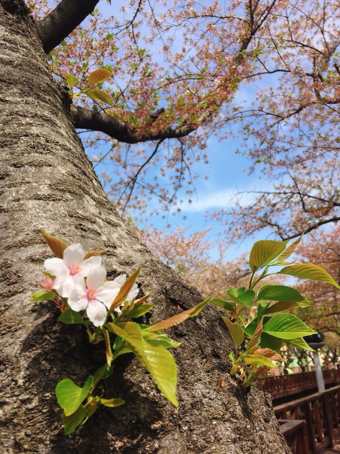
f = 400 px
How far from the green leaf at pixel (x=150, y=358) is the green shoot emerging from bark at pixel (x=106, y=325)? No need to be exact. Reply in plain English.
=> The green shoot emerging from bark at pixel (x=106, y=325) and the green leaf at pixel (x=150, y=358) are 5 cm apart.
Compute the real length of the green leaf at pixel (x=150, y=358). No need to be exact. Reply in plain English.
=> Measured along its longest side, the green leaf at pixel (x=150, y=358) is about 7 cm.
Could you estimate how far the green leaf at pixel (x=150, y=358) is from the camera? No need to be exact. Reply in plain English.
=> The green leaf at pixel (x=150, y=358) has a depth from the camera of 28 cm.
